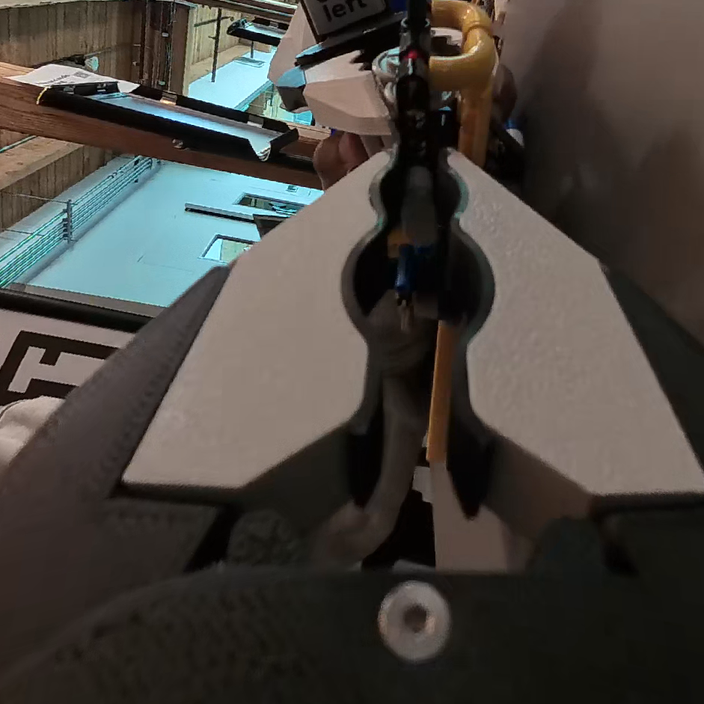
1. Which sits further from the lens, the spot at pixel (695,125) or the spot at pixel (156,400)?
The spot at pixel (695,125)
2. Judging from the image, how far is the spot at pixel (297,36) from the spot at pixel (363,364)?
567 mm
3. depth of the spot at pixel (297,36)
549 mm
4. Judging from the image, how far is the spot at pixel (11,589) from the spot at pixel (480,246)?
71 mm
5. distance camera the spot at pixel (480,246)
97 mm
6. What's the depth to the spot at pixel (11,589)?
66 mm
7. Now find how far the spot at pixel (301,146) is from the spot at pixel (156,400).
1678 mm
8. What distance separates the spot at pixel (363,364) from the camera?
82 mm
